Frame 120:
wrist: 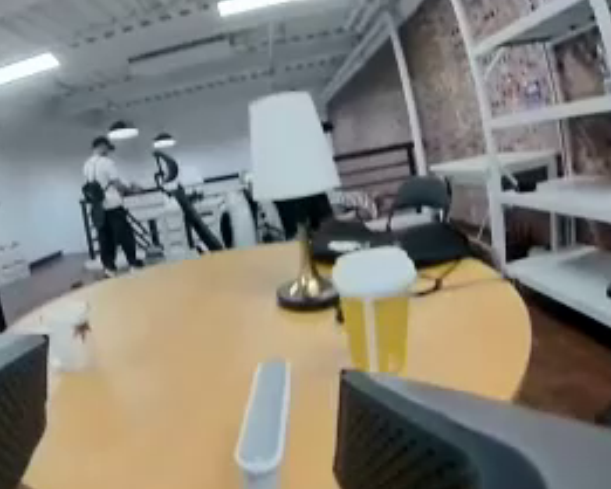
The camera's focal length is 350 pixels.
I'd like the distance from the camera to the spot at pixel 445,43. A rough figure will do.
3.0 m
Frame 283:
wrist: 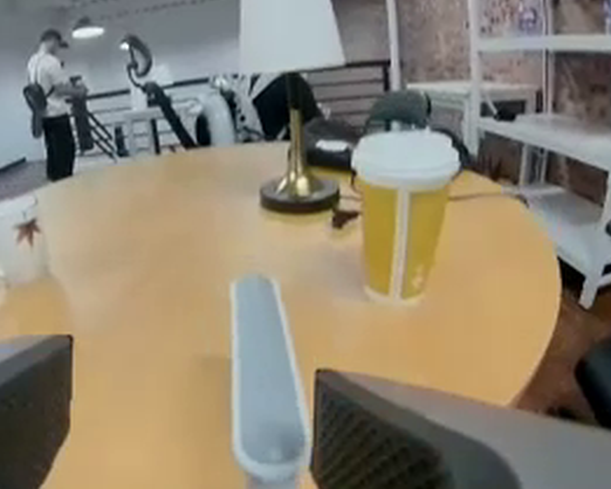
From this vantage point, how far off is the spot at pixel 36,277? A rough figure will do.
0.3 m
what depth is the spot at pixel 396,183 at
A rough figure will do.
0.3 m
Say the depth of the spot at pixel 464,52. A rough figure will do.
2.7 m
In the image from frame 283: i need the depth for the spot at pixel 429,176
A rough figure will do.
0.3 m
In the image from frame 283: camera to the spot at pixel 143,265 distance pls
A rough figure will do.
0.4 m
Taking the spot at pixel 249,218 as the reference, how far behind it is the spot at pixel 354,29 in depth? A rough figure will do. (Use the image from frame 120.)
2.7 m
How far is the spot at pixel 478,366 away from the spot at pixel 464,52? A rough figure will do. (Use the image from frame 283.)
3.2 m
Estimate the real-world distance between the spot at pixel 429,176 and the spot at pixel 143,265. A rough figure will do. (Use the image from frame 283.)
0.3 m
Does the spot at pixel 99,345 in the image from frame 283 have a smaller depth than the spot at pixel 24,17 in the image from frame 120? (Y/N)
Y
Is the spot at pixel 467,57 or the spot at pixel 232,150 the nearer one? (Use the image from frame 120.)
The spot at pixel 467,57
